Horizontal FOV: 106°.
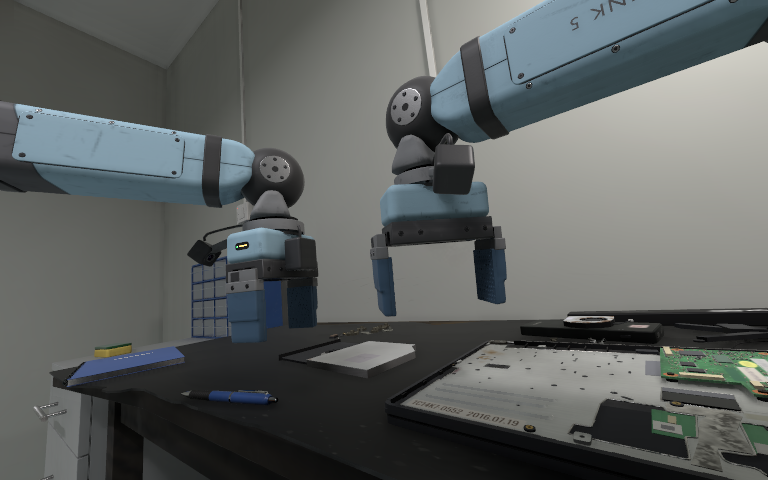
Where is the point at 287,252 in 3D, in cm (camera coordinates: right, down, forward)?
(-10.7, 1.4, 32.1)

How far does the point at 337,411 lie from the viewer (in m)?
0.256

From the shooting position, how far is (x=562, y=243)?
2.024 ft

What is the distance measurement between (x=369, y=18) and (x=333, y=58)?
18.5cm

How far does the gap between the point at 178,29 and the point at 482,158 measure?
2250mm

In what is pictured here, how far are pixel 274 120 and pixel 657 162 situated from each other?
4.266 ft

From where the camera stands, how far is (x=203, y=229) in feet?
5.353

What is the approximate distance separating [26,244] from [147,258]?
50.4cm

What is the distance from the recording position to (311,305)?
36.6 cm

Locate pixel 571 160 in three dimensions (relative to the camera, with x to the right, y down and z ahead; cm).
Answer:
(39.8, -16.9, 61.7)

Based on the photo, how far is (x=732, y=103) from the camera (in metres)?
0.487

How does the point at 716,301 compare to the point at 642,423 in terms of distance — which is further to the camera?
the point at 716,301

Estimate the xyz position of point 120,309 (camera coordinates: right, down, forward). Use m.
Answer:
(-1.575, 0.415, 1.736)

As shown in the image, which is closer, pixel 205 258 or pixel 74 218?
pixel 205 258

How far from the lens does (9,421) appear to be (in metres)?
1.358

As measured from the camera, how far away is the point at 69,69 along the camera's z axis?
68.32 inches

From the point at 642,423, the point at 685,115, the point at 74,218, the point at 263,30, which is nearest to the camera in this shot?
the point at 642,423

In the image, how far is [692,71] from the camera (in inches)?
20.39

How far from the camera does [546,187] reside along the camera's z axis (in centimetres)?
64.2

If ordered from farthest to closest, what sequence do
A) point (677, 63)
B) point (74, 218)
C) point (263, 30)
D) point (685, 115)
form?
1. point (74, 218)
2. point (263, 30)
3. point (685, 115)
4. point (677, 63)

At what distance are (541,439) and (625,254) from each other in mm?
553

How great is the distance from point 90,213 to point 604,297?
8.026ft

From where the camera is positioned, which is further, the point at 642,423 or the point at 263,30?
the point at 263,30
